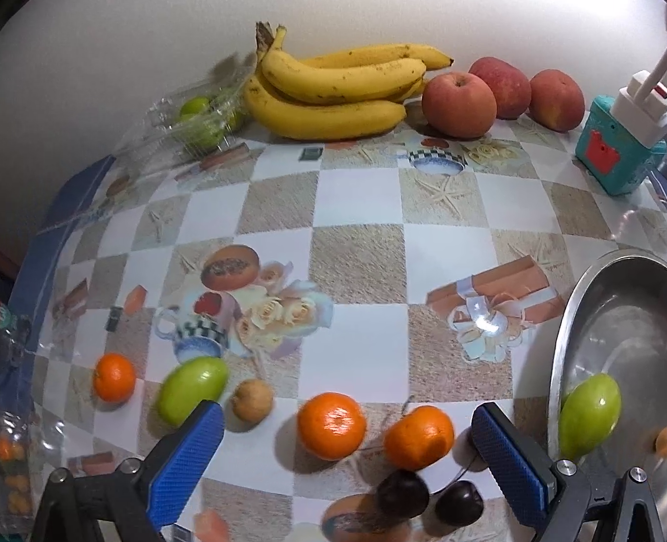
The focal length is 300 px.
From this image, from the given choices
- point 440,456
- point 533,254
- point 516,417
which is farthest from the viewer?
point 533,254

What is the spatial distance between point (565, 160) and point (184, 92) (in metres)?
0.49

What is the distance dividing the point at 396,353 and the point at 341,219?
0.11 metres

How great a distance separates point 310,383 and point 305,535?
0.10 metres

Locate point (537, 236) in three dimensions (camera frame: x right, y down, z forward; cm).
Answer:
(15.5, -3.2, 19.0)

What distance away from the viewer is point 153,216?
274mm

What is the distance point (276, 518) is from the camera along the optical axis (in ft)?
0.43

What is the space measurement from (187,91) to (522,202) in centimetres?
44.6

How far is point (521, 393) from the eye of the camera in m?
0.14

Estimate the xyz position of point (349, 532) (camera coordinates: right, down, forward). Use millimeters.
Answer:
(8, 147, 121)

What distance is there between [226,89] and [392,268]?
32.9cm

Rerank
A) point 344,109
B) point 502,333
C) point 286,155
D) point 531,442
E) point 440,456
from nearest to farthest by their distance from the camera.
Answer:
point 531,442, point 440,456, point 502,333, point 344,109, point 286,155

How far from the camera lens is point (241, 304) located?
0.20 metres

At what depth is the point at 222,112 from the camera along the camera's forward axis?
27.0cm

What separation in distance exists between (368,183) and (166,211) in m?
0.20

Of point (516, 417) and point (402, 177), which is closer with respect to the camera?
point (516, 417)

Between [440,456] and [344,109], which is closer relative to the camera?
[440,456]

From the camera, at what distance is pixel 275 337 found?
188 mm

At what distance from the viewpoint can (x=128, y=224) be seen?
0.917ft

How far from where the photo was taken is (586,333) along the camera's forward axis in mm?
147

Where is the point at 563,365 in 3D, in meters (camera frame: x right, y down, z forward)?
(0.122, 0.045, 0.118)

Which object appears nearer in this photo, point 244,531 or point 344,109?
point 244,531

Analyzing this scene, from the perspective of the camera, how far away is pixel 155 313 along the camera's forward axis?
0.22m
